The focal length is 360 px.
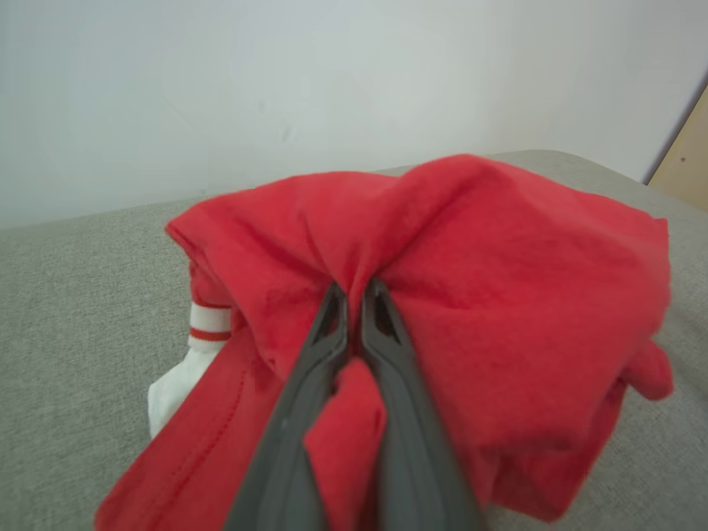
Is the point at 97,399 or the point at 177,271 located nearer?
the point at 97,399

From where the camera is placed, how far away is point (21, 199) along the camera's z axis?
0.35 meters

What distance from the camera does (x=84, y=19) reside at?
0.31 meters

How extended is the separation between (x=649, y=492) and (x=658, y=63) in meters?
1.15

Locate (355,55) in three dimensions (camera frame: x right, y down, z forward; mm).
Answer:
(2, -280, 469)

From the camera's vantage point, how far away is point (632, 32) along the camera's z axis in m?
0.75

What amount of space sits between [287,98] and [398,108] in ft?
0.61

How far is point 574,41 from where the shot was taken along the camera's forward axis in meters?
0.67

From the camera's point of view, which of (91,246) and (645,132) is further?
(645,132)

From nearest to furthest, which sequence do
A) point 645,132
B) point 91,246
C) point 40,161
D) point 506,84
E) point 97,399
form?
point 97,399 < point 91,246 < point 40,161 < point 506,84 < point 645,132

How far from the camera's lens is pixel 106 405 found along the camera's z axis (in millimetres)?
144

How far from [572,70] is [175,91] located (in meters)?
0.75

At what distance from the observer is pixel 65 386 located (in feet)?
0.48

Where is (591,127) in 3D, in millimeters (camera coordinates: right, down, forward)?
(583, -338, 870)

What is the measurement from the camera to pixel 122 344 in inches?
6.58

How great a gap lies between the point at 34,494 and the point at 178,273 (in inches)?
4.77

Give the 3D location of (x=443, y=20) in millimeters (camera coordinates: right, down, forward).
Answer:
(130, -357, 509)

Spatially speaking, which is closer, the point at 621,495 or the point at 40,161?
the point at 621,495

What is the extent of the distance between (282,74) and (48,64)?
236 mm

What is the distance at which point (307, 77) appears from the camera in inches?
17.72

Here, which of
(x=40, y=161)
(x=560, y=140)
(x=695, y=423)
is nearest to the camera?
(x=695, y=423)

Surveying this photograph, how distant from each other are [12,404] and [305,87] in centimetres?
43.5

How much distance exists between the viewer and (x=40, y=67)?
309 millimetres
